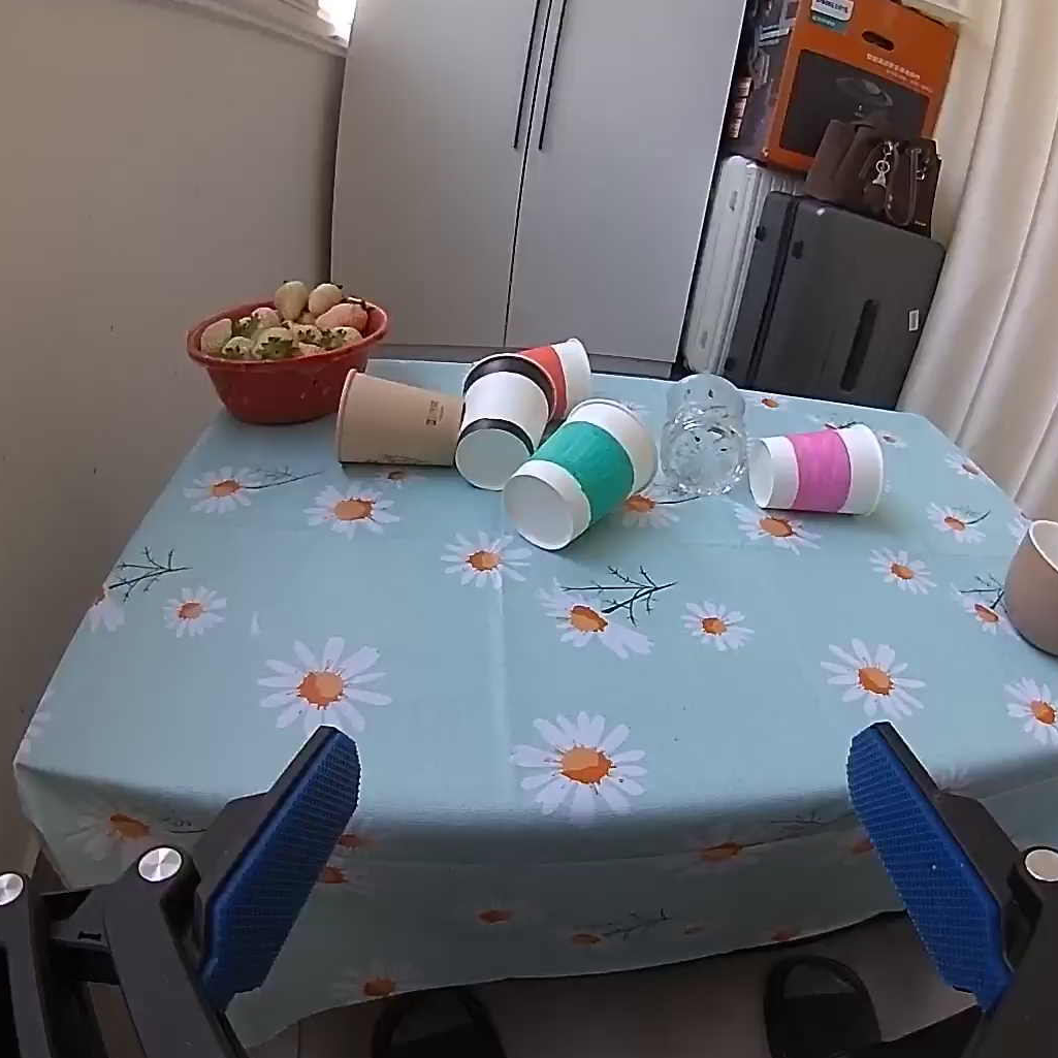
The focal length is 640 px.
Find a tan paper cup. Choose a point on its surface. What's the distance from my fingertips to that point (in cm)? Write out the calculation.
Where the fingertips would meet: at (608, 724), depth ≈ 13.1 cm
Tan paper cup: at (385, 419), depth ≈ 42.1 cm
Ahead = object depth - fingertip depth = 42.1 - 13.1 = 29.0 cm
Right of the fingertips ≈ -15.7 cm
Down from the fingertips ≈ -13.2 cm
Distance = √(ahead² + right² + down²) = √(29.0² + (-15.7)² + (-13.2)²) = 35.5 cm
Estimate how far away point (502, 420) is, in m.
0.42
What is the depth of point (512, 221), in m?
1.52
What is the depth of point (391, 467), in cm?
45.9
